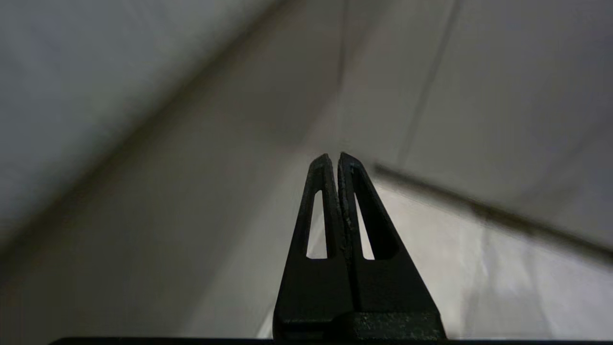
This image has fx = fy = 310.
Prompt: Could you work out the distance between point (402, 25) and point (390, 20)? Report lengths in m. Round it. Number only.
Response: 0.08

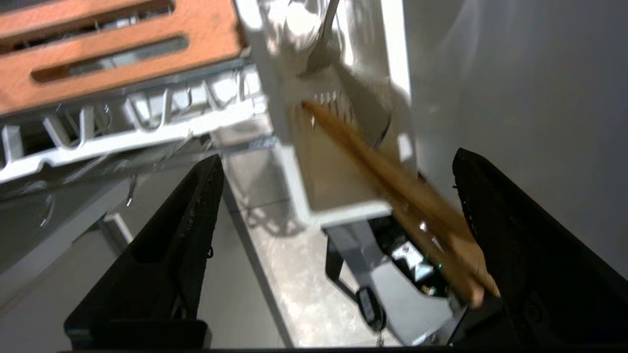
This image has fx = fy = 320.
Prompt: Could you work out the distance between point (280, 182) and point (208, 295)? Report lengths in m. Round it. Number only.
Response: 0.38

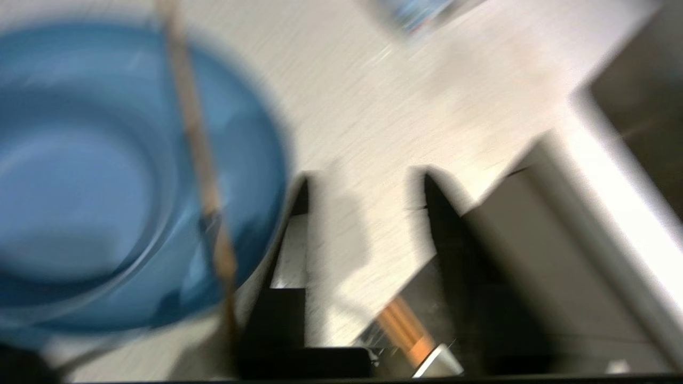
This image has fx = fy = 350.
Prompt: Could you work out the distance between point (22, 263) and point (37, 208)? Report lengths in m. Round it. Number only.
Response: 0.03

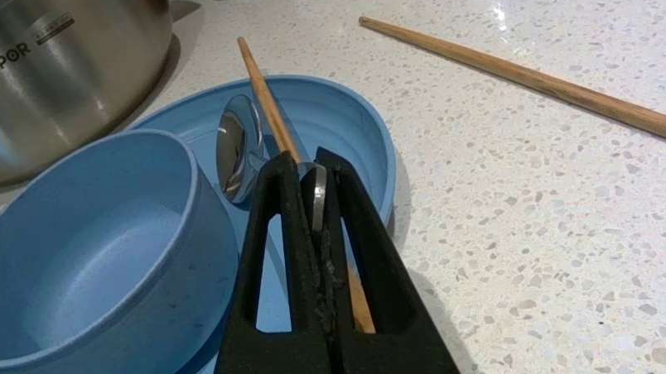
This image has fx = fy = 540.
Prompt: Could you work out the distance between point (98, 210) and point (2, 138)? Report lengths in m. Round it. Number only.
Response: 0.14

